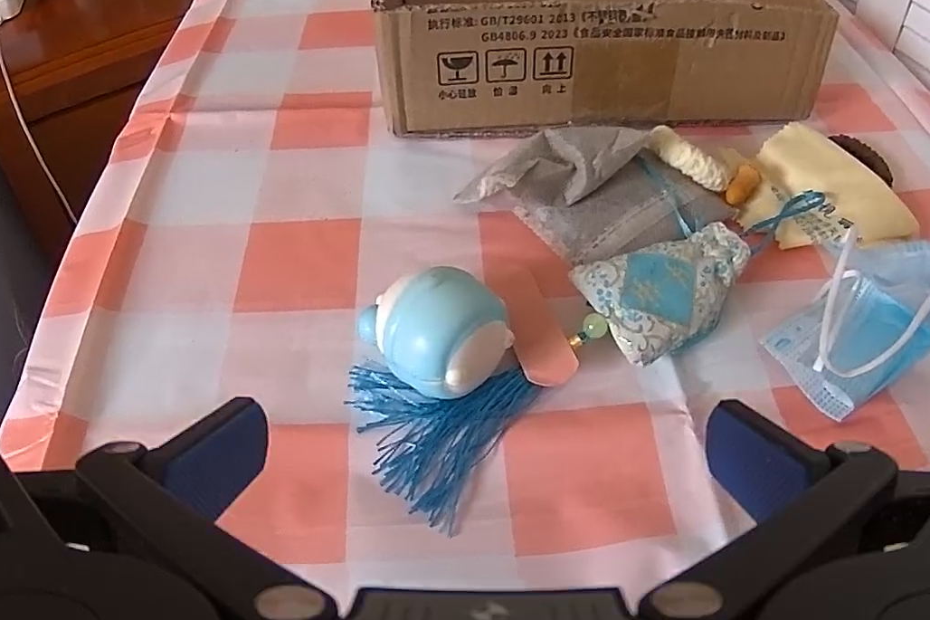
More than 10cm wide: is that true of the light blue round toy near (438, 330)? No
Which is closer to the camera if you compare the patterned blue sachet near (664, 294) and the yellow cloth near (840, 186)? The patterned blue sachet, by the look of it.
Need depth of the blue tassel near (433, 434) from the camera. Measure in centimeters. Roughly 23.8cm.
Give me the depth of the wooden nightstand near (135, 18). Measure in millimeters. Close to 603mm.
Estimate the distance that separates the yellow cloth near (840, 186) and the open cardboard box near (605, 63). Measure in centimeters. About 14.1cm.
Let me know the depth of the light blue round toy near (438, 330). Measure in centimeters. Somewhere near 22.6cm.
